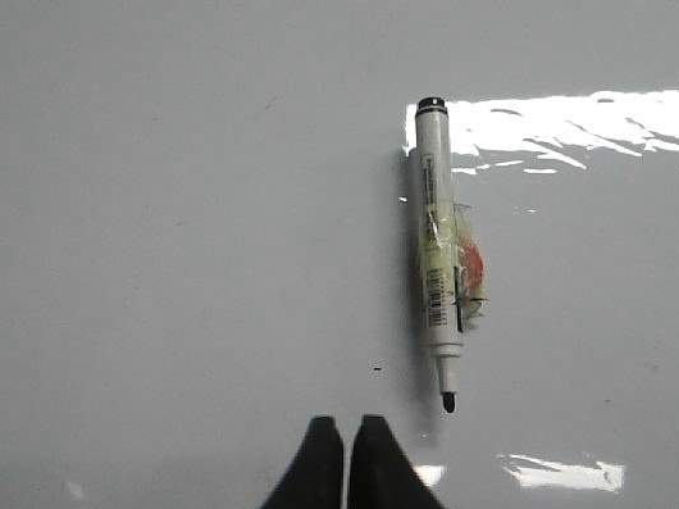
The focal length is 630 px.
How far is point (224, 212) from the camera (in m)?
0.289
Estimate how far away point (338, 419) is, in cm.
26.3
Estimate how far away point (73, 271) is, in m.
0.279
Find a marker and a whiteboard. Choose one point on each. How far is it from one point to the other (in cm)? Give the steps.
Marker: at (440, 233), depth ≈ 26.1 cm
Whiteboard: at (174, 210), depth ≈ 28.8 cm
Offset across the image ≈ 11.8 cm
Depth offset = 28.8 − 26.1 = 2.7 cm
Straight-line distance = √(offset across the image² + depth offset²) = √(11.8² + 2.7²) = 12.1 cm
